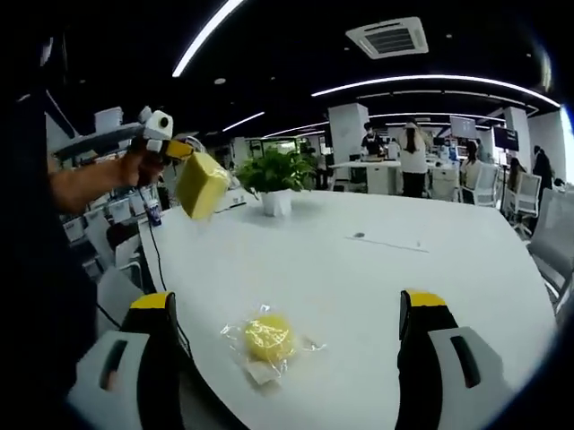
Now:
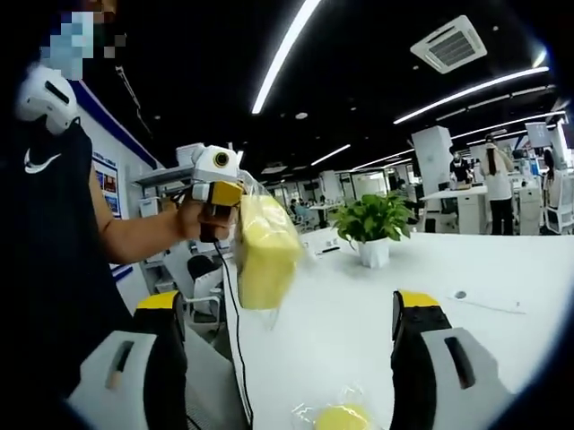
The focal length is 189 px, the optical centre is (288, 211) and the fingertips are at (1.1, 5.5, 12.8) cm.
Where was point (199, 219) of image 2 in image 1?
[140, 168]
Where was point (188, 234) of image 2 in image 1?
[129, 180]
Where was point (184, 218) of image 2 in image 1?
[128, 166]
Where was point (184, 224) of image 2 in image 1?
[127, 171]
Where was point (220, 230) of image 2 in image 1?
[154, 177]
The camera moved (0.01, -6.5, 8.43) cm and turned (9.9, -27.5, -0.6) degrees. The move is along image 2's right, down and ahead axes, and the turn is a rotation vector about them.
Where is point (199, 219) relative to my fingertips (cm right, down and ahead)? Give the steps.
Match in image 1: (140, 168)
Lens distortion: too large to triangulate
Depth by eye ~ 29.2 cm
Right of the camera ~ -14.9 cm
Down from the camera ~ 1.4 cm
Offset = (right, down, depth) - fingertips = (-14.9, 1.4, 29.2) - (1.1, 5.5, 12.8) = (-16.0, -4.1, 16.4) cm
Between the fingers? no
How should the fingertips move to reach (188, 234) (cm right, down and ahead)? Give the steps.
Match in image 1: (129, 180)
Lens distortion: too large to triangulate
Depth by eye ~ 30.6 cm
Right of the camera ~ -18.0 cm
Down from the camera ~ 4.0 cm
Offset = (right, down, depth) - fingertips = (-18.0, 4.0, 30.6) - (1.1, 5.5, 12.8) = (-19.1, -1.5, 17.8) cm
Between the fingers? no
